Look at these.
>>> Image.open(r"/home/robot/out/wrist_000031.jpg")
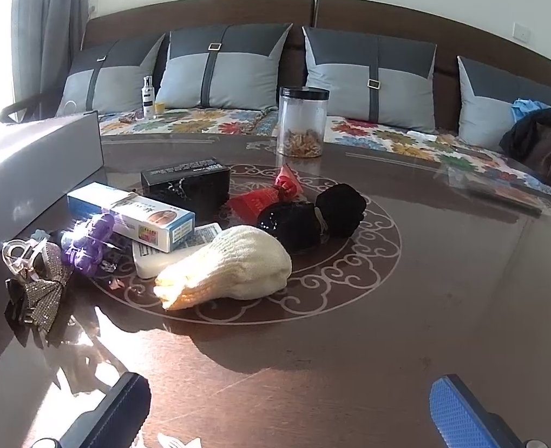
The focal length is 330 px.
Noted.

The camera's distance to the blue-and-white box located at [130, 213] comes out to 274 mm.
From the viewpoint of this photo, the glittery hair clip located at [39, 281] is 213 mm away.
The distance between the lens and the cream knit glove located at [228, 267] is 228 mm.
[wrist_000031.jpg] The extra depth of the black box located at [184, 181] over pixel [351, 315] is 109 mm.
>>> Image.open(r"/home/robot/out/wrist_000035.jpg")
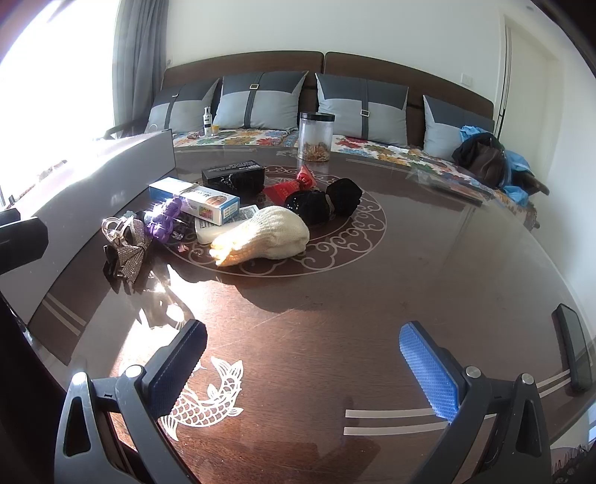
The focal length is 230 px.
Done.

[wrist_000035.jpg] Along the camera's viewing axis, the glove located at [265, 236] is 217 mm out.
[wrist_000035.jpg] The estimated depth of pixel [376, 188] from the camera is 424 mm.
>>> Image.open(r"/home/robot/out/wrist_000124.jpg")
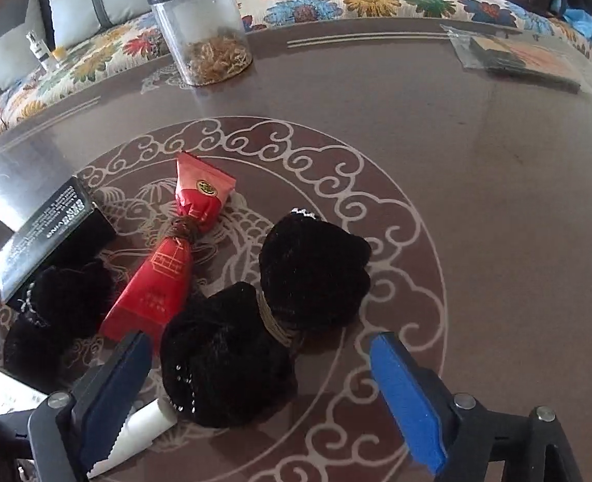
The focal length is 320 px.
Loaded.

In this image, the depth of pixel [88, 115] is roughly 315 mm.
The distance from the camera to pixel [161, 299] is 154 mm.
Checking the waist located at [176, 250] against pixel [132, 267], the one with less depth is the waist located at [176, 250].
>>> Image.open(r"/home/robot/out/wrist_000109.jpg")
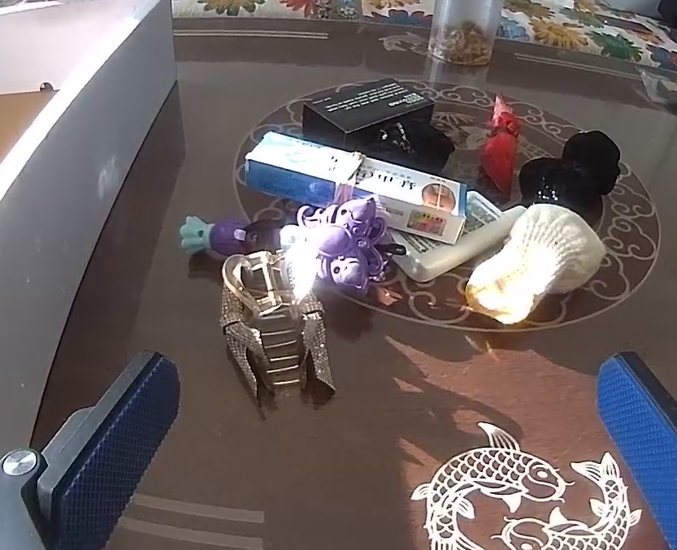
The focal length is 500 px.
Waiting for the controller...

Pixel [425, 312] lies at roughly 296 mm from the camera.
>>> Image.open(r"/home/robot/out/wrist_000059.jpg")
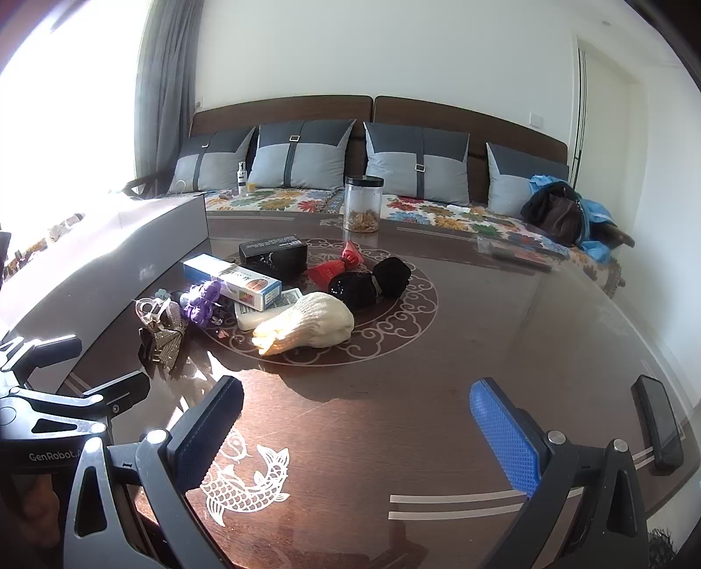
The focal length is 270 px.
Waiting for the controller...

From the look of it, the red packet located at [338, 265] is 379 mm from the camera.
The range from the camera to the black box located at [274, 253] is 368 mm.
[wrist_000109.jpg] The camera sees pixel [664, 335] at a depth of 284 mm.
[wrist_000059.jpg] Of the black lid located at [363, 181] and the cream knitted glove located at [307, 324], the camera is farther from the black lid.
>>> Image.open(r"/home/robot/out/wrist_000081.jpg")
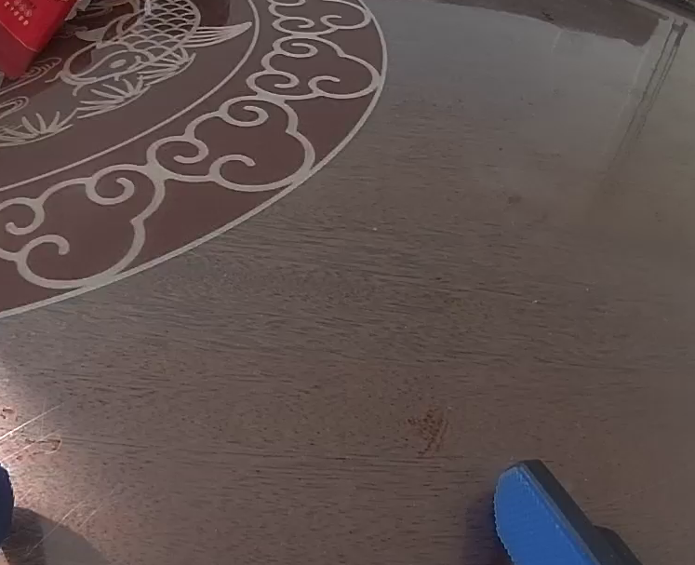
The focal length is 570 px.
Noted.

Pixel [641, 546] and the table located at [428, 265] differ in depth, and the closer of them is pixel [641, 546].
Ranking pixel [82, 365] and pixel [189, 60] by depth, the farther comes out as pixel [189, 60].
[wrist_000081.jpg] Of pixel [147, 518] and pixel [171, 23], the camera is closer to pixel [147, 518].
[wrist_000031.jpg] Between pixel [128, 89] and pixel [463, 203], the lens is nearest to pixel [463, 203].
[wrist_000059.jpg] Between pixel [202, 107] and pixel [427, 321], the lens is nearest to pixel [427, 321].
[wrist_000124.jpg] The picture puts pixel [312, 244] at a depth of 132 mm.
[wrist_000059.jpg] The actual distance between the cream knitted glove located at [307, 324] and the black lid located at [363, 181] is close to 392 mm.
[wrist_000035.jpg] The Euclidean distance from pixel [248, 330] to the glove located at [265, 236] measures 89 mm.
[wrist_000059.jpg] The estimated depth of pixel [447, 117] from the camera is 1222 mm.
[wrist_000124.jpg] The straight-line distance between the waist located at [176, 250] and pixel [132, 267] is 53 mm.
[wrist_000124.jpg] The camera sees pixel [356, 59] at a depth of 287 mm.
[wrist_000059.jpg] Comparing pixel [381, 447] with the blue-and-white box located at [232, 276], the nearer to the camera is pixel [381, 447].
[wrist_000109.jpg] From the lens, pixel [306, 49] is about 562 mm away.
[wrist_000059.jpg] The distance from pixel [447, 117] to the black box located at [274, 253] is 1449 mm.
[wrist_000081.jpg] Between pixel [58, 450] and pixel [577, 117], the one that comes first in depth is pixel [58, 450].
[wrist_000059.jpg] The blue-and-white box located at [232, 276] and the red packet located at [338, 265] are 147 mm apart.
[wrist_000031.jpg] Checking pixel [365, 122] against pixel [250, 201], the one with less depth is pixel [250, 201].
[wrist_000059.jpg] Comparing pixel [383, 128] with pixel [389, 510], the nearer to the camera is pixel [389, 510].
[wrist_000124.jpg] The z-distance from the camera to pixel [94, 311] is 163 mm.
